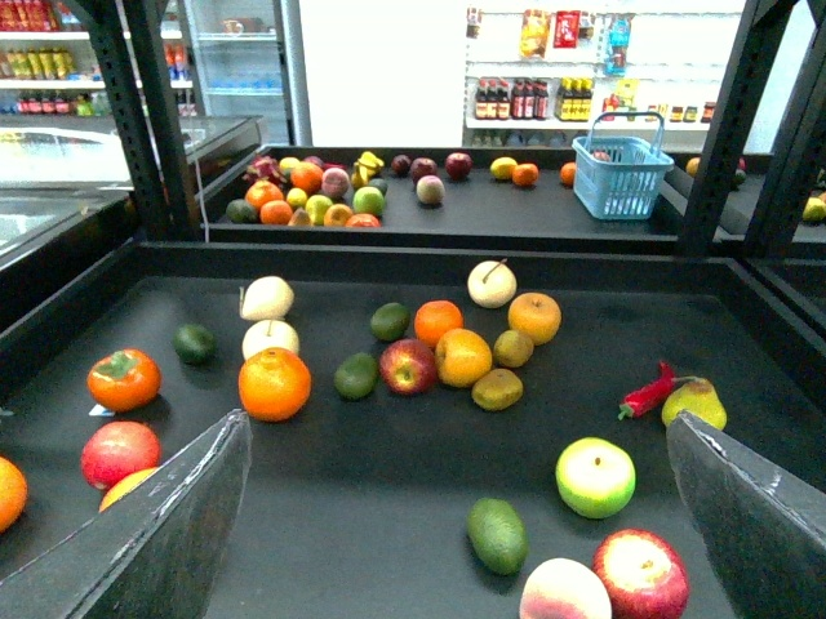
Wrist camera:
Suppose the fingers open to 80 mm. Is the green avocado too wide to slip between them? No
Where is the green avocado vertically in the frame compared to the red chilli, up or down? down
What camera-frame translation would place the green avocado at (498, 534) exactly where the green apple at (595, 475) is (left/right, up/down, forward/back)? In mm, please. Count right and up and forward as positive. (108, 45, 41)
To get to the red chilli in this view, which way must the green avocado slide, left or right? right
Does the green apple measure narrower than 40 mm? No
